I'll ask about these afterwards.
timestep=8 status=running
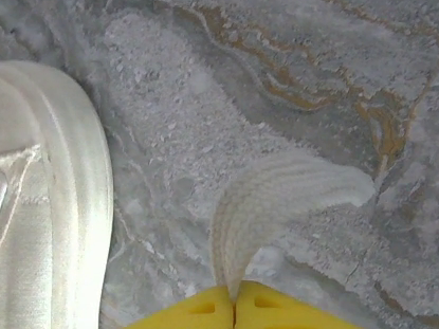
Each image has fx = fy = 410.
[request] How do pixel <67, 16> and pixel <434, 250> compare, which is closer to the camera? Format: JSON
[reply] {"result": "pixel <434, 250>"}
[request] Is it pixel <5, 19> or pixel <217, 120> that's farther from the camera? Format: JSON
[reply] {"result": "pixel <5, 19>"}
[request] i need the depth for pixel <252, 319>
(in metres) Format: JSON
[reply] {"result_m": 0.075}
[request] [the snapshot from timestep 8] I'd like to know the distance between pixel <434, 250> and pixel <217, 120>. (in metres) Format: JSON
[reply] {"result_m": 0.116}
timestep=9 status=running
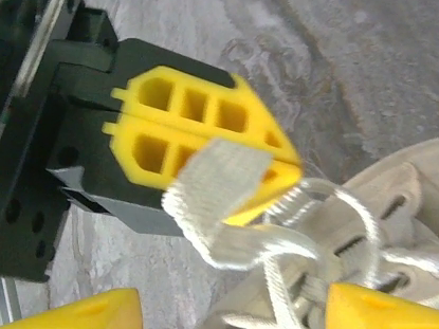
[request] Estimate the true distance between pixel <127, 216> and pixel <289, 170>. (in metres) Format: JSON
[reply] {"result_m": 0.054}
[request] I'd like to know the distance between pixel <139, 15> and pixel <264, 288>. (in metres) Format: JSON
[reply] {"result_m": 0.319}
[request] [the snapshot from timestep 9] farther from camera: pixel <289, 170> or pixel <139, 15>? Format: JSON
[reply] {"result": "pixel <139, 15>"}
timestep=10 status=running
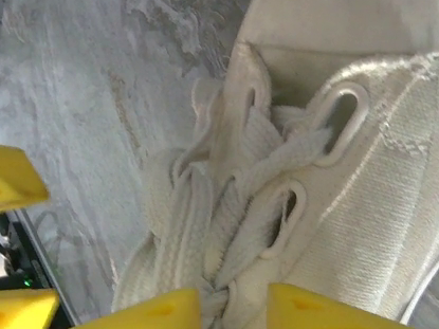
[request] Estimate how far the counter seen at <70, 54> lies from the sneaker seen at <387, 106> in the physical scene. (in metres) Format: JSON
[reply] {"result_m": 0.332}
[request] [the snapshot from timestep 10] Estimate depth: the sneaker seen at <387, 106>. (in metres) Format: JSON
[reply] {"result_m": 0.102}
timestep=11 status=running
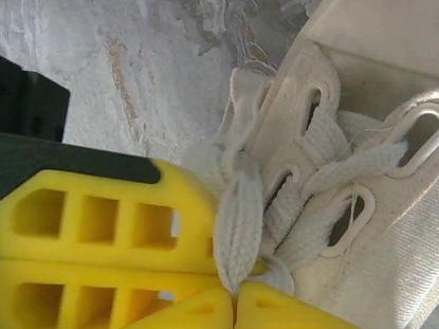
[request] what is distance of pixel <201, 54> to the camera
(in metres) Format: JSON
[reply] {"result_m": 0.241}
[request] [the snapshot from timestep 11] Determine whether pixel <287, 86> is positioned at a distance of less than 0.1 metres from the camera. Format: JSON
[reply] {"result": false}
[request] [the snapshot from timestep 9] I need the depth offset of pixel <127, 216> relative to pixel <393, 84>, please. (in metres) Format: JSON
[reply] {"result_m": -0.143}
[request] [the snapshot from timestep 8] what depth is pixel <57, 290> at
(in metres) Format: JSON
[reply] {"result_m": 0.183}
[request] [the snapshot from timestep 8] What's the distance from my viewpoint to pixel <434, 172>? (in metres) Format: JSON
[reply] {"result_m": 0.179}
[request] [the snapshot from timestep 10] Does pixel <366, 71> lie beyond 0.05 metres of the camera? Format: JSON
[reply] {"result": true}
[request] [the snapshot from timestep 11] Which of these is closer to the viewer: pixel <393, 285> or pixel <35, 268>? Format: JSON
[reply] {"result": "pixel <35, 268>"}
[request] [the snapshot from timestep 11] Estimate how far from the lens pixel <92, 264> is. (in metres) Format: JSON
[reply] {"result_m": 0.092}
